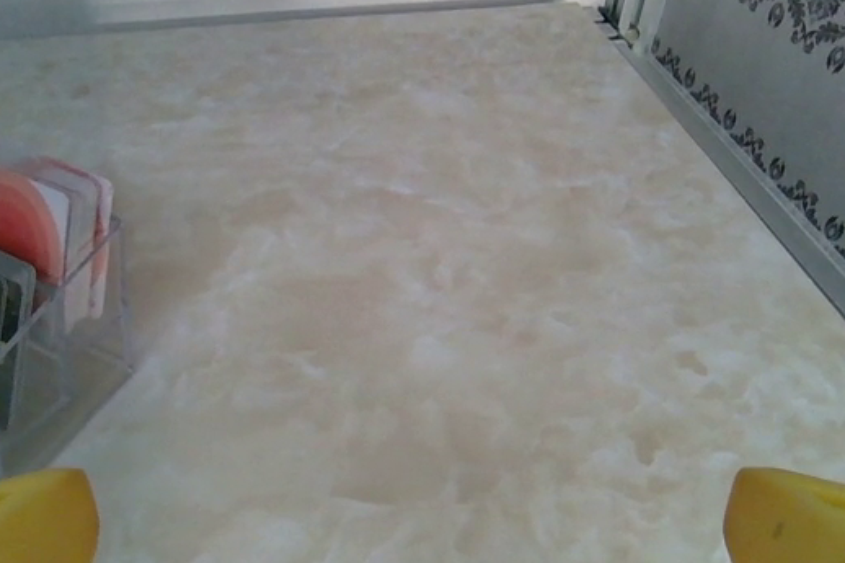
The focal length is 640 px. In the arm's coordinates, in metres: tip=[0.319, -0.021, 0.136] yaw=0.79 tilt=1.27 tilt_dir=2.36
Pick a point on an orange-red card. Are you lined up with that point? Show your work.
Orange-red card: at (12, 214)
Where the gripper would land if lowered vertically: below the image
Gap right in the image ~ -0.138 m
Gap up in the image ~ 0.131 m
Image right, in the arm's axes = (cos(yaw), sin(yaw)) = (cos(0.79), sin(0.79)) = (0.704, 0.710)
Image up, in the arm's axes = (-sin(yaw), cos(yaw)) = (-0.710, 0.704)
Move = gap right * image right + gap up * image up = -0.138 * (0.704, 0.710) + 0.131 * (-0.710, 0.704) = (-0.190, -0.006) m
New position = tip + move = (0.319, -0.021) + (-0.190, -0.006) = (0.129, -0.027) m
Distance to move = sqrt((-0.190)**2 + (-0.006)**2) = 0.190 m
Lined up (within 0.02 m)? 0.190 >= 0.02, so no
